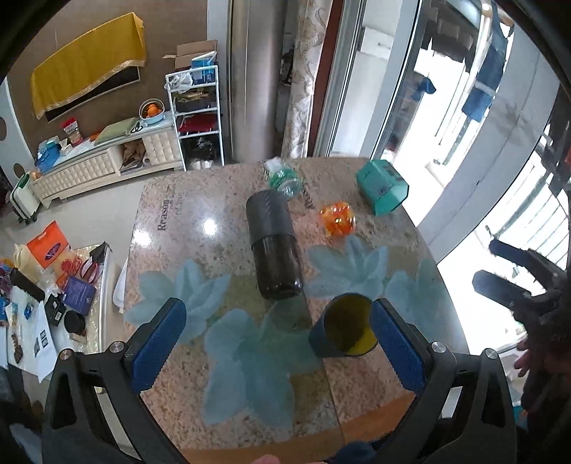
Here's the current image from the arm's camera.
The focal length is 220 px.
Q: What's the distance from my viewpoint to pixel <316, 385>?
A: 27.5 cm
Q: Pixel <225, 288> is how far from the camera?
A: 35.5 cm
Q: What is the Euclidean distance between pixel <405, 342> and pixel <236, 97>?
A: 155.2 cm
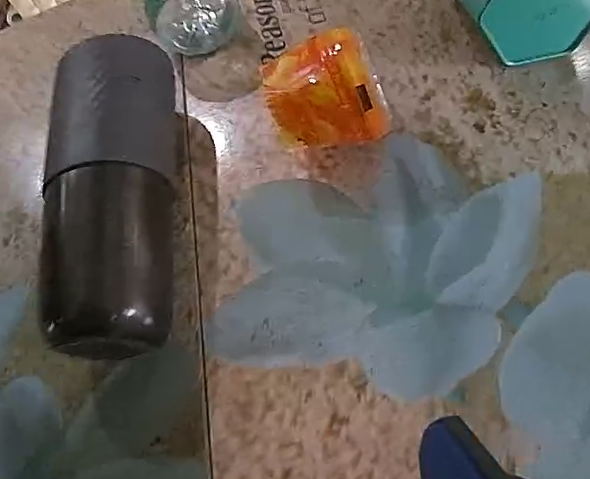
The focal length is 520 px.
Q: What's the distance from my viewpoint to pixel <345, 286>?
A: 27.3 cm
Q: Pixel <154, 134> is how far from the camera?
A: 26.8 cm
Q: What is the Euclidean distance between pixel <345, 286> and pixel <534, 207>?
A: 11.8 cm
